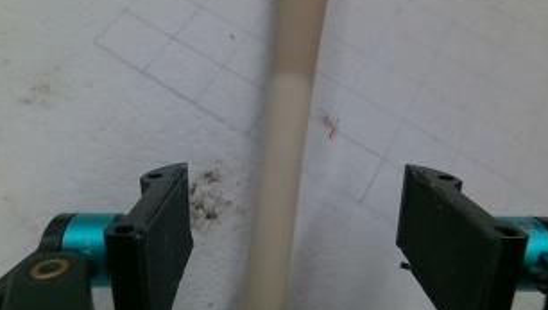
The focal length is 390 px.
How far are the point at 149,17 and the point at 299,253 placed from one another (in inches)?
4.38

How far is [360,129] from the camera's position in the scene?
151 millimetres

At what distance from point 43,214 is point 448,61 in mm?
167

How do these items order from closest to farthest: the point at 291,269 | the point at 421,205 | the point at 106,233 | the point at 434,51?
the point at 106,233 → the point at 421,205 → the point at 291,269 → the point at 434,51

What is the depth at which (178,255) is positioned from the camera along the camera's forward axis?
0.089 m

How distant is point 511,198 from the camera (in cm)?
14.9

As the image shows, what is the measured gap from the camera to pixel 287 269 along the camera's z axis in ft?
0.414

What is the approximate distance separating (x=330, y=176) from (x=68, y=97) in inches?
3.93

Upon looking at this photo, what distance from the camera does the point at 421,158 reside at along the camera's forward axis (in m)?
0.150

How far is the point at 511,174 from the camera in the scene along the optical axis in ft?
0.500

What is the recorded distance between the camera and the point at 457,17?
18.0 cm

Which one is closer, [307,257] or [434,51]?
[307,257]

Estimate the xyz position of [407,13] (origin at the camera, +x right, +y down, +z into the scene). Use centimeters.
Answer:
(5.9, -6.3, 17.7)

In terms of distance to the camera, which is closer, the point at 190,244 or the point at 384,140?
the point at 190,244

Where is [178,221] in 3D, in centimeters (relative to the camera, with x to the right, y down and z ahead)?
(-2.2, 1.6, 9.0)

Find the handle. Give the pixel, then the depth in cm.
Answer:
[282,181], 13.8 cm

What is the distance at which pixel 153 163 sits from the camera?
5.30 inches

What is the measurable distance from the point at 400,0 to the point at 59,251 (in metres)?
0.170
